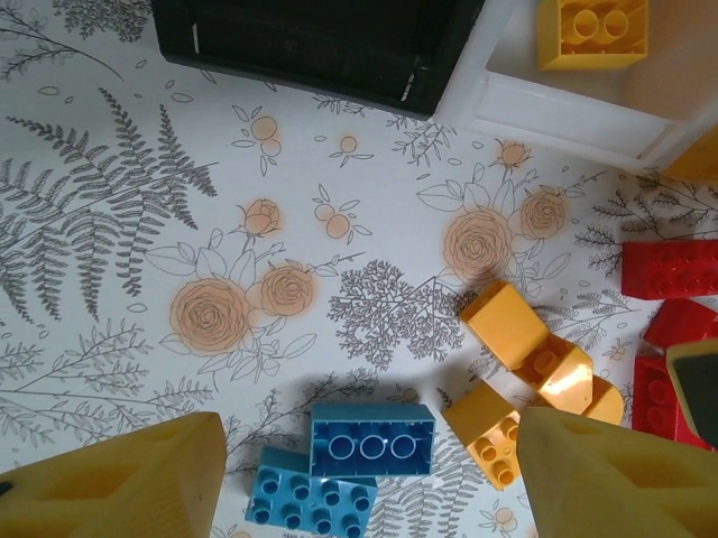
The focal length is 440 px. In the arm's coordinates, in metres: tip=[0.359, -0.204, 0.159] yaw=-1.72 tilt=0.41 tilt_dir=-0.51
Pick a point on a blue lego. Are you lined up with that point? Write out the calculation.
Blue lego: at (290, 499)
Where the gripper would land: (328, 314)
Error right in the image ≈ -0.023 m
Error up in the image ≈ -0.092 m
Image right, in the arm's axes = (cos(yaw), sin(yaw)) = (cos(-1.72), sin(-1.72)) = (-0.149, -0.989)
Image up, in the arm's axes = (-sin(yaw), cos(yaw)) = (0.989, -0.149)
Move = error right × image right + error up × image up = -0.023 × (-0.149, -0.989) + (-0.092) × (0.989, -0.149) = (-0.088, 0.036) m
Goal = tip + move = (0.359, -0.204) + (-0.088, 0.036) = (0.271, -0.168) m
Length of the move = √((-0.088)² + 0.036²) = 0.095 m
Lined up (within 0.02 m)? 0.095 ≥ 0.02, so no
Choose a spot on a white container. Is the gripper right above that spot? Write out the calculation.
White container: at (632, 118)
Where the gripper would land: (328, 314)
Error right in the image ≈ 0.139 m
Error up in the image ≈ 0.095 m
Image right, in the arm's axes = (cos(yaw), sin(yaw)) = (cos(-1.72), sin(-1.72)) = (-0.149, -0.989)
Image up, in the arm's axes = (-sin(yaw), cos(yaw)) = (0.989, -0.149)
Move = error right × image right + error up × image up = 0.139 × (-0.149, -0.989) + 0.095 × (0.989, -0.149) = (0.073, -0.152) m
Goal = tip + move = (0.359, -0.204) + (0.073, -0.152) = (0.432, -0.356) m
Length of the move = √(0.073² + (-0.152)²) = 0.169 m
Lined up (within 0.02 m)? 0.169 ≥ 0.02, so no
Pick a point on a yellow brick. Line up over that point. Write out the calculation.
Yellow brick: at (499, 316)
Where the gripper would land: (328, 314)
Error right in the image ≈ 0.089 m
Error up in the image ≈ -0.002 m
Image right, in the arm's axes = (cos(yaw), sin(yaw)) = (cos(-1.72), sin(-1.72)) = (-0.149, -0.989)
Image up, in the arm's axes = (-sin(yaw), cos(yaw)) = (0.989, -0.149)
Move = error right × image right + error up × image up = 0.089 × (-0.149, -0.989) + (-0.002) × (0.989, -0.149) = (-0.015, -0.088) m
Goal = tip + move = (0.359, -0.204) + (-0.015, -0.088) = (0.344, -0.292) m
Length of the move = √((-0.015)² + (-0.088)²) = 0.089 m
Already lined up (within 0.02 m)? 0.089 ≥ 0.02, so no
